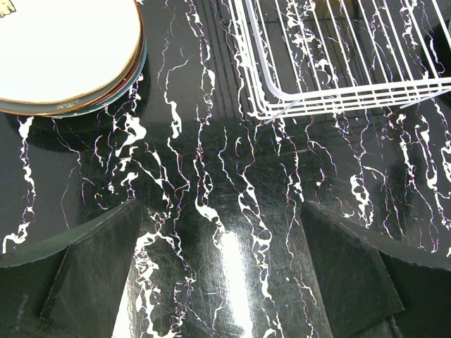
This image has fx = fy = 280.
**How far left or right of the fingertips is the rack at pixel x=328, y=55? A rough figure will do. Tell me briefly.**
Approximately 16 centimetres right.

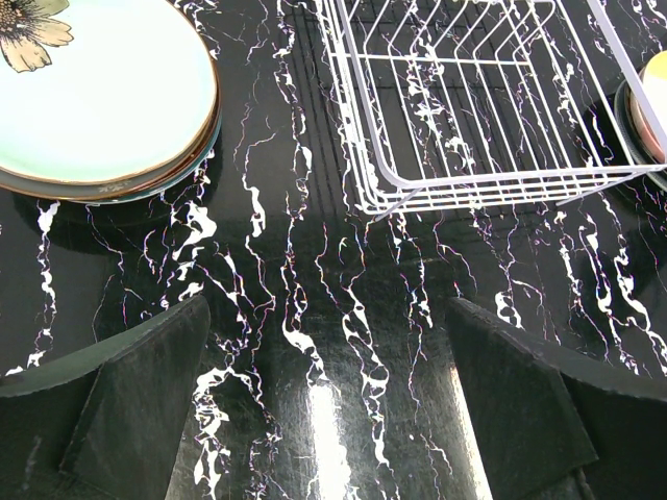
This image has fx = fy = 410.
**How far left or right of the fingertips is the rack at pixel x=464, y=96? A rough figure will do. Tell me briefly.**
Approximately 16 centimetres right.

